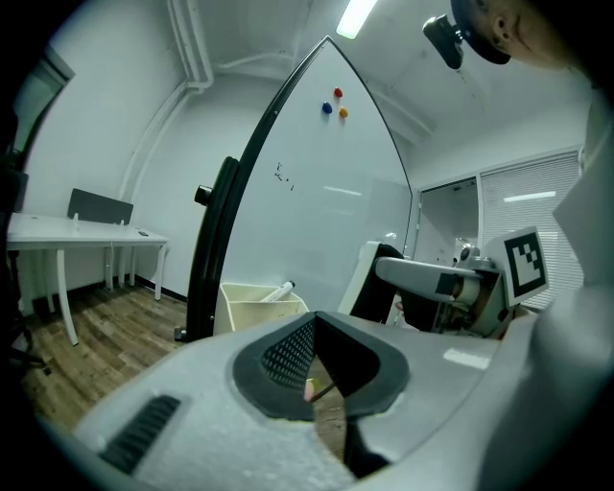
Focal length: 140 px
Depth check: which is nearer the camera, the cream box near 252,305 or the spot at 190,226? The cream box near 252,305.
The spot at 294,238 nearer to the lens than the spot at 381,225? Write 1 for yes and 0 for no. 1
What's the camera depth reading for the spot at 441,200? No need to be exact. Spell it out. One thousand eight hundred fifty millimetres.
